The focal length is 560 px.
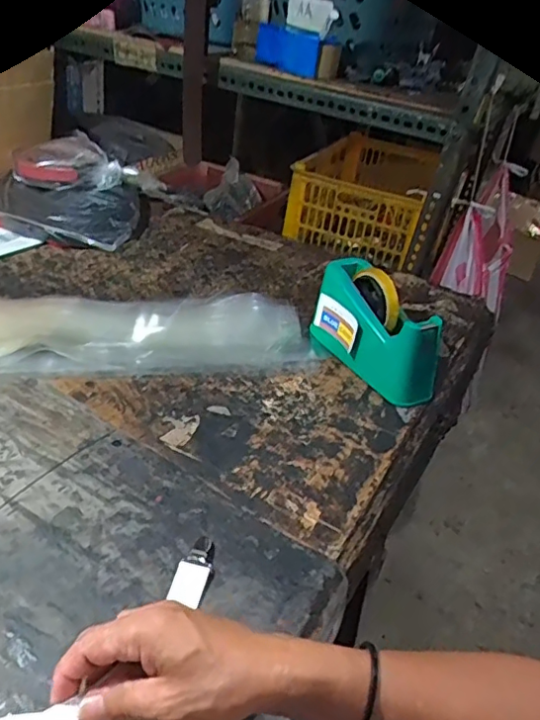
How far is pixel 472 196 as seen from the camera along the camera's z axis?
3.326 feet

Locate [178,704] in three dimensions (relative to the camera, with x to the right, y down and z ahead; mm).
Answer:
(-51, 192, 313)

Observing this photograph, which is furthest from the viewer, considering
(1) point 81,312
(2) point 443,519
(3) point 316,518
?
(2) point 443,519

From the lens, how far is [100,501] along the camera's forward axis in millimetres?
526

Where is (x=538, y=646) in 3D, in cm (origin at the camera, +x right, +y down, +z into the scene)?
(63.1, 67.3, 132.1)

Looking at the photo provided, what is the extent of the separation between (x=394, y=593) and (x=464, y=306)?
2.504 ft

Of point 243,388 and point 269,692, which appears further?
point 243,388

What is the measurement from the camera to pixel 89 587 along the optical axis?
45.4 cm

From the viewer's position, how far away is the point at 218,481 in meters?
0.561

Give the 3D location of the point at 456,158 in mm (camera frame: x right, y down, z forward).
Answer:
(262, -283, 789)

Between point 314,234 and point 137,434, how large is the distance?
0.646m

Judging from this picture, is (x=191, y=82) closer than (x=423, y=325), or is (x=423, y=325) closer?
(x=423, y=325)

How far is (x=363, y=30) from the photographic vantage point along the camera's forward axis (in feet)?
2.888

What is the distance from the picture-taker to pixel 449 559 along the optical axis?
4.781 feet

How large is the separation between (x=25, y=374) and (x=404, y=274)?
23.57 inches

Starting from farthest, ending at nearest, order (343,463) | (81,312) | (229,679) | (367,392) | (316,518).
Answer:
(81,312) → (367,392) → (343,463) → (316,518) → (229,679)

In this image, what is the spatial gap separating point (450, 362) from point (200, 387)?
34.1 centimetres

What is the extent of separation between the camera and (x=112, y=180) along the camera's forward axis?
0.985 meters

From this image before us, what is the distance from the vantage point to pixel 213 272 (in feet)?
3.010

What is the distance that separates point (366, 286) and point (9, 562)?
1.580 ft

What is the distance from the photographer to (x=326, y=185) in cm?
103.0

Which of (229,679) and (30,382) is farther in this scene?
(30,382)

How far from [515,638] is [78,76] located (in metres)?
1.736
